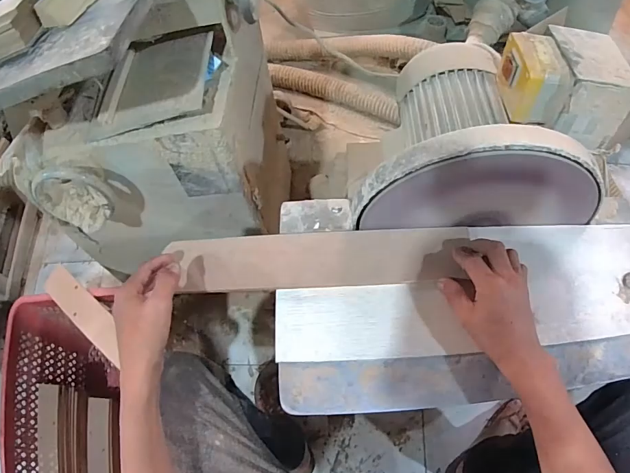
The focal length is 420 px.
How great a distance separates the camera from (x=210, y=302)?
1055 millimetres

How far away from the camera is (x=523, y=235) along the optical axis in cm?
48.9

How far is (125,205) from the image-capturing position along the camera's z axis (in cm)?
69.0

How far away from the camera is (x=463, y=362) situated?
1.397 ft

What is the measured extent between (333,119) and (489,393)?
3.348 feet

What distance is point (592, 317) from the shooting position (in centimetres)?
41.6

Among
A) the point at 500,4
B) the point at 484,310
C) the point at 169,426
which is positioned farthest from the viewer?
the point at 500,4

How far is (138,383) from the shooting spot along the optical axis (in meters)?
0.360

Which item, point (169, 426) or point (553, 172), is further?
point (169, 426)

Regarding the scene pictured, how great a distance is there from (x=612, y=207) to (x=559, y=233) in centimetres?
11.2

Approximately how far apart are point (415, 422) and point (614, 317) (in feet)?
1.871

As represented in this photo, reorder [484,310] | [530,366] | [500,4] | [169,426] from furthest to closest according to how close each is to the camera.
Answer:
[500,4] > [169,426] > [484,310] > [530,366]

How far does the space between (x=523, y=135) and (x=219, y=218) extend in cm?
52.4

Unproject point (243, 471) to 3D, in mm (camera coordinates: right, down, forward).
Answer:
(-90, 266, 428)

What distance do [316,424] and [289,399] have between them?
528 millimetres

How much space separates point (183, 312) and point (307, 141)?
603 millimetres

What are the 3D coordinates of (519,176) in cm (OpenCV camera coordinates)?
(20.4, -6.3, 38.7)

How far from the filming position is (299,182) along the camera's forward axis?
1167mm

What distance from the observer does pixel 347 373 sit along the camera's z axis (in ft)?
1.425

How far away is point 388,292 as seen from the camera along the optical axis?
460 mm

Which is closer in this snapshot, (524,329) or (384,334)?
(524,329)

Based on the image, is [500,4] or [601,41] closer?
[601,41]

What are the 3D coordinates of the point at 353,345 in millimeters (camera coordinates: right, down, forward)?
(40, 117, 442)
